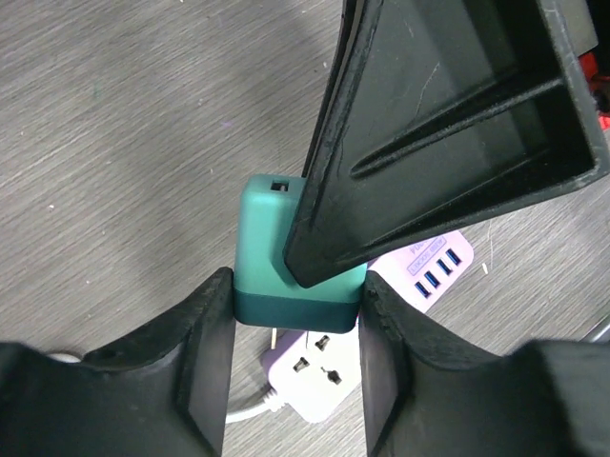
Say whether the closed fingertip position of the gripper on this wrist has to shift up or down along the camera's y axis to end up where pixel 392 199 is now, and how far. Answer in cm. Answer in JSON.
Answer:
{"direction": "up", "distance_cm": 2.6}

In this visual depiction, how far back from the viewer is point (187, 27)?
0.917 ft

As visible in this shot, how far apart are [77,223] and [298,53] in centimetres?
18.9

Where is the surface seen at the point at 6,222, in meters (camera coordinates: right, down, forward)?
(-0.186, -0.004, 0.251)

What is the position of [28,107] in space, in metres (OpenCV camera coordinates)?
(-0.176, -0.077, 0.257)

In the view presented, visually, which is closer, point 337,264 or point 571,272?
point 337,264

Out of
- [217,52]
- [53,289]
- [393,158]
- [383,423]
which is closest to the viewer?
[383,423]

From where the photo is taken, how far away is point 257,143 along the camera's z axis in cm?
28.5

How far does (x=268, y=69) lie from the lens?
0.949ft

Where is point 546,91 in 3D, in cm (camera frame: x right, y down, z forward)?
(5.1, -2.9, 8.7)

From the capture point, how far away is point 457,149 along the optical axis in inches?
3.95

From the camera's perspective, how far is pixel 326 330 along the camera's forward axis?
13.3cm

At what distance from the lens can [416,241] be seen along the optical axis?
109 millimetres

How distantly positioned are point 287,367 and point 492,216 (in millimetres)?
183

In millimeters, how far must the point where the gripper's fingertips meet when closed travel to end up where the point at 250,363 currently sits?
150

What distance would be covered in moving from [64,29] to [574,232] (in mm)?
403

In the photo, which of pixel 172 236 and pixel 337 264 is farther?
pixel 172 236

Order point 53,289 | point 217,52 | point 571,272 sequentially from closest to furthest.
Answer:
1. point 53,289
2. point 217,52
3. point 571,272

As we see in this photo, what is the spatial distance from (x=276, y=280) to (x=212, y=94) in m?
0.197

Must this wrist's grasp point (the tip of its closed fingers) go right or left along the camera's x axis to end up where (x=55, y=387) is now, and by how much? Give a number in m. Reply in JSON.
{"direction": "left", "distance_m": 0.020}

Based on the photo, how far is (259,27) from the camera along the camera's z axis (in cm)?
28.9

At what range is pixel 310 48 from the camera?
29.6 cm

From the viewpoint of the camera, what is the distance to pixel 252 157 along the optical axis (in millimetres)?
284

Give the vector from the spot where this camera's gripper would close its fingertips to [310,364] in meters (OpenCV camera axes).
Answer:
(0.007, 0.065, 0.105)

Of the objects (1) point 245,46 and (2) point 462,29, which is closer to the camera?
(2) point 462,29

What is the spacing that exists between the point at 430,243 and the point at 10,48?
0.298 meters

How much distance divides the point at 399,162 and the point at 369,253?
0.026 metres
